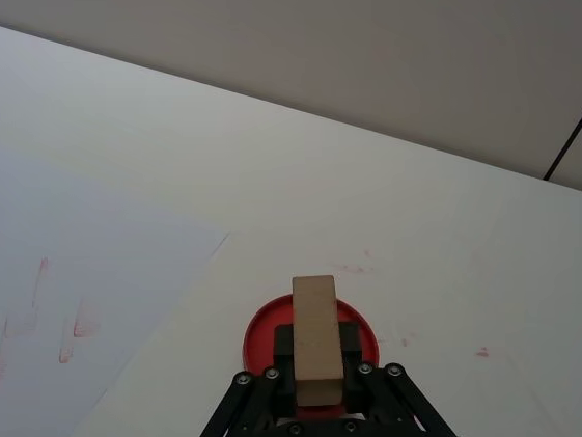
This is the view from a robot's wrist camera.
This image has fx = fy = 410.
camera depth of the spot at pixel (550, 163)	36 cm
measured depth of the spot at pixel (108, 353)	20 cm
distance from camera to the stamp located at (316, 339)	16 cm
the spot at pixel (304, 36) distance from viewpoint	37 cm
line length the stamp located at (316, 339) to the spot at pixel (12, 260)	19 cm
further back: the spot at pixel (537, 52) or the spot at pixel (141, 7)	the spot at pixel (141, 7)
Euclidean the spot at pixel (141, 7)–the spot at pixel (550, 163)	41 cm
camera-to-spot at pixel (12, 260) distance	24 cm
